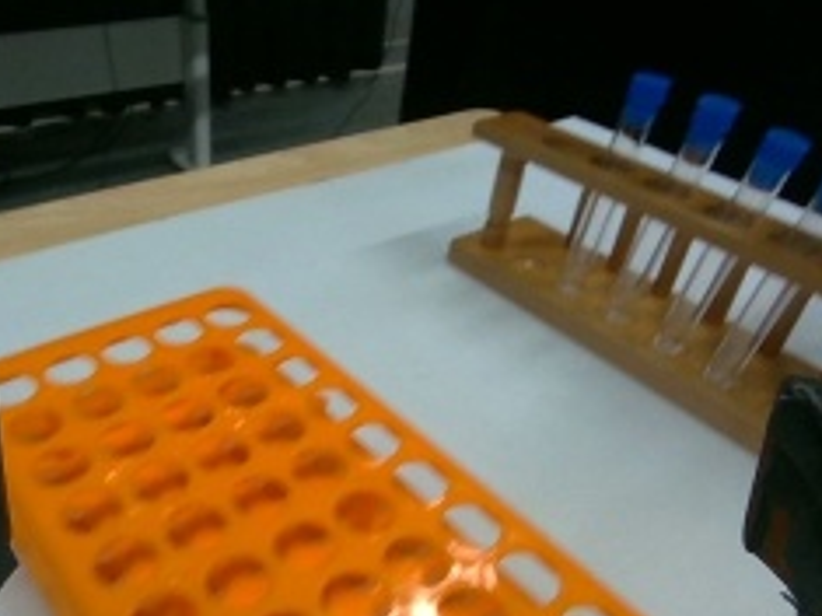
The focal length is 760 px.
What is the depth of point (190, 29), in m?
1.759
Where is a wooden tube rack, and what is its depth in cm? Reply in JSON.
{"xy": [512, 253], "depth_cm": 43.3}
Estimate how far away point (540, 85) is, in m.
1.355
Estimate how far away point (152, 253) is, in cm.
44.0
